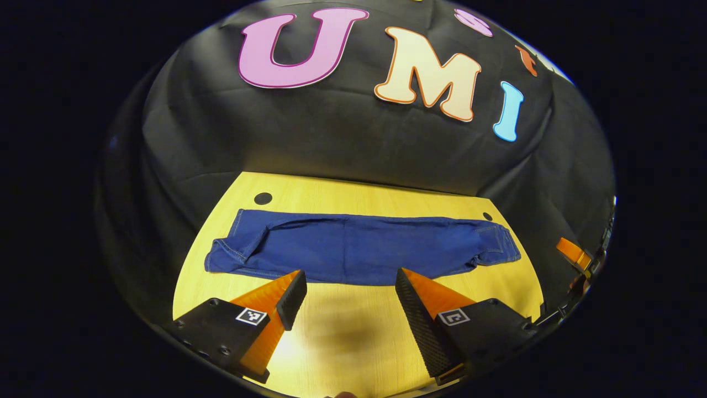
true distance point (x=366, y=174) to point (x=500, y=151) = 57 cm.
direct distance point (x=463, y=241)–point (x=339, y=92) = 57 cm.
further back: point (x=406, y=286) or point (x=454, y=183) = Point (x=454, y=183).
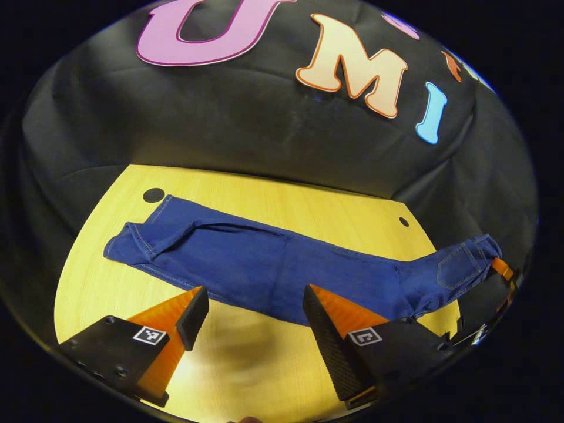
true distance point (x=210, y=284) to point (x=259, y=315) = 10 cm.
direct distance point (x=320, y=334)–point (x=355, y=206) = 57 cm.
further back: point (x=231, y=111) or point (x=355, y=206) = Point (x=355, y=206).
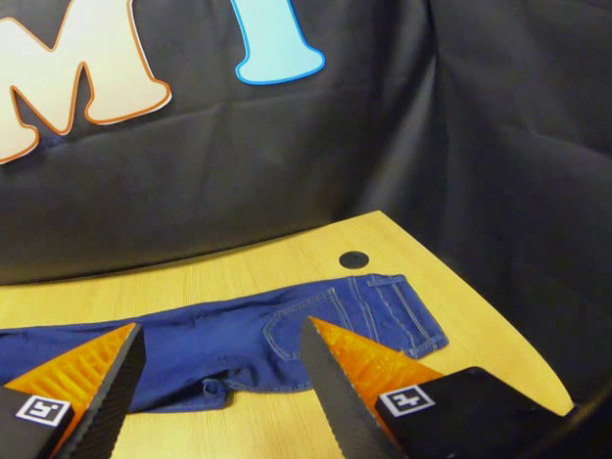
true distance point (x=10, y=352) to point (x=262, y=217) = 62 cm.
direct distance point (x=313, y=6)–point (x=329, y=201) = 48 cm.
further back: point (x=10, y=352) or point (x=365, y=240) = Point (x=365, y=240).
